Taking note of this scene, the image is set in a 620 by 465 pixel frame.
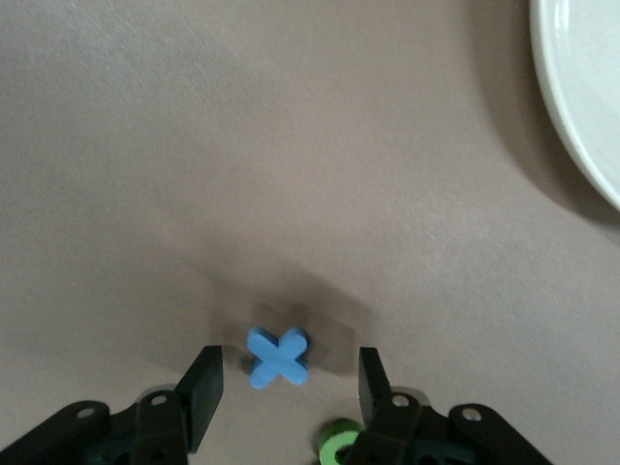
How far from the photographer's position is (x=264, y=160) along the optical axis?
145mm

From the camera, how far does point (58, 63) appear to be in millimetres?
135

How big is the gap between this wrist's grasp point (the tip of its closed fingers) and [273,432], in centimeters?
2.6

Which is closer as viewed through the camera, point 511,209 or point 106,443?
point 106,443

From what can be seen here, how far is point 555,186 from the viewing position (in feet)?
0.50

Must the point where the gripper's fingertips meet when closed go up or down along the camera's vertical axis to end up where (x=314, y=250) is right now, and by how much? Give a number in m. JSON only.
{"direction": "up", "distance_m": 0.057}

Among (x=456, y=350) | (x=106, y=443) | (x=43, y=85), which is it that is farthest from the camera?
(x=456, y=350)

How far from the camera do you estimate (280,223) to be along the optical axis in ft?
0.49

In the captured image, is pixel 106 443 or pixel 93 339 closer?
pixel 106 443

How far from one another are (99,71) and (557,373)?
0.747 ft

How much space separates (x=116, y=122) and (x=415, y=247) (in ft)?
0.41

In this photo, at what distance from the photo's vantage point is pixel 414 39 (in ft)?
0.46

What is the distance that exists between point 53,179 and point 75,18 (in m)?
0.06

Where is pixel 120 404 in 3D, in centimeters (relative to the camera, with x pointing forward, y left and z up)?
(16.0, 8.3, -7.2)

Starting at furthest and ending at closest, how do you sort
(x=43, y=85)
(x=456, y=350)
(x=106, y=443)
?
(x=456, y=350), (x=43, y=85), (x=106, y=443)

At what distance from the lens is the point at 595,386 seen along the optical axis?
170 mm

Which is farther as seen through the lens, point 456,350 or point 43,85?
point 456,350

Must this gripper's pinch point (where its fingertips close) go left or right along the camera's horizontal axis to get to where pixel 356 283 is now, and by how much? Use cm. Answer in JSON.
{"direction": "right", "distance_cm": 2.8}

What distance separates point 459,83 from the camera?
144 mm

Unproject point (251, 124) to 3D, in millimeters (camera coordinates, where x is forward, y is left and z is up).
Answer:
(143, 23, 43)

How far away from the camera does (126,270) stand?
150 mm

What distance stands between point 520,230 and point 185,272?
13.9 cm

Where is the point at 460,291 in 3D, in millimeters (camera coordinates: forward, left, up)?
(159, -63, -23)

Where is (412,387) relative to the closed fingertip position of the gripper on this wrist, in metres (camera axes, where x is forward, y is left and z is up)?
(0.002, -0.054, -0.004)

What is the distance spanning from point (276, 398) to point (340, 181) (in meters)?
0.10

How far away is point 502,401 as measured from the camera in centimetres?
16.9

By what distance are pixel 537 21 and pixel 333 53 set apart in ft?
0.23
